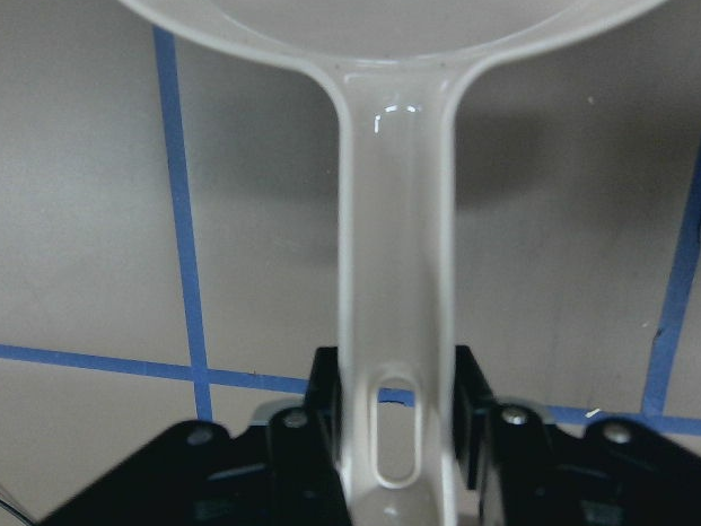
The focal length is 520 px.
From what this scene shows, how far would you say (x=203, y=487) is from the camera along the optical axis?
0.094 meters

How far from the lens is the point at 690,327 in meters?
0.239

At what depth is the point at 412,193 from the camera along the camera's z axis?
0.161 m

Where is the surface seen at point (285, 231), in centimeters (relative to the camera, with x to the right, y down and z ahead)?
(-3.3, -1.6, 26.4)

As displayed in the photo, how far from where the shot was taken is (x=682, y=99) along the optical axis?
8.50 inches

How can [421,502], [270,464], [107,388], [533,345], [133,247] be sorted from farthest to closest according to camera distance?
[107,388]
[133,247]
[533,345]
[421,502]
[270,464]

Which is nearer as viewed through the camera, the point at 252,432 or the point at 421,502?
the point at 252,432

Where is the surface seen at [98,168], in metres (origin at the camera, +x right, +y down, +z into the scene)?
(-0.132, -0.050, 0.274)

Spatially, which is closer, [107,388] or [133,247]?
[133,247]

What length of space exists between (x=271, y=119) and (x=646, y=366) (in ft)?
0.702

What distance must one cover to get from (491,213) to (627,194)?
58 mm

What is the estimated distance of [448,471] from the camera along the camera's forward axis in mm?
148

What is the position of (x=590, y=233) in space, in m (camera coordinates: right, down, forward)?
(0.109, -0.014, 0.237)

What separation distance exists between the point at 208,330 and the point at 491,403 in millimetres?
203

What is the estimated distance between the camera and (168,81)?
0.836 ft

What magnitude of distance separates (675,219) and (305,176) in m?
0.168

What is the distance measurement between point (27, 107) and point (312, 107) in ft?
0.504

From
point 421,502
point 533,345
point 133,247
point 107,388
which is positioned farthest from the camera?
point 107,388

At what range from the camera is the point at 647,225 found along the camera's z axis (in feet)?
0.758

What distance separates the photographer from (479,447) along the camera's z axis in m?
0.118

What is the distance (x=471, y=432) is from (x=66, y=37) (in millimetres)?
266

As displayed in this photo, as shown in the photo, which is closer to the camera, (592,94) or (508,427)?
(508,427)

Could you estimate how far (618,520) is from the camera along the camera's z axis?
9.4 cm
